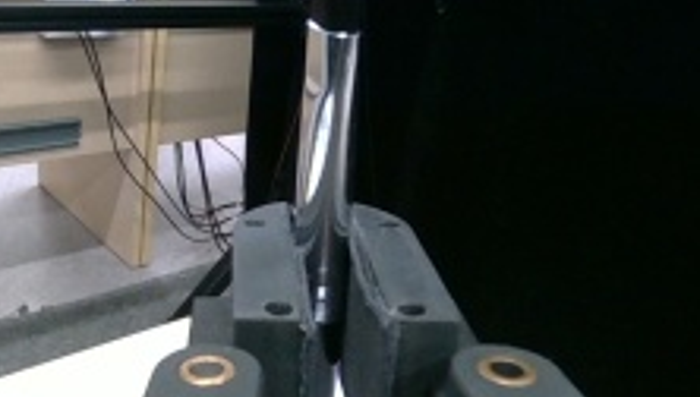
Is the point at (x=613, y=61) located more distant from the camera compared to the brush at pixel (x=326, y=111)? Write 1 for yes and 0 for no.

1

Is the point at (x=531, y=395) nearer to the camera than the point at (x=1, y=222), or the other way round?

The point at (x=531, y=395) is closer.

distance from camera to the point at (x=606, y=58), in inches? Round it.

43 inches, roughly.

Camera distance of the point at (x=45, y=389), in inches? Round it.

The camera is 16 inches from the point at (x=45, y=389).

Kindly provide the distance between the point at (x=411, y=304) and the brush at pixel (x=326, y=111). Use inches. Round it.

Looks like 1 inch.

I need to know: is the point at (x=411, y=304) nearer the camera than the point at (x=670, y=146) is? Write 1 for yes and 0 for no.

1

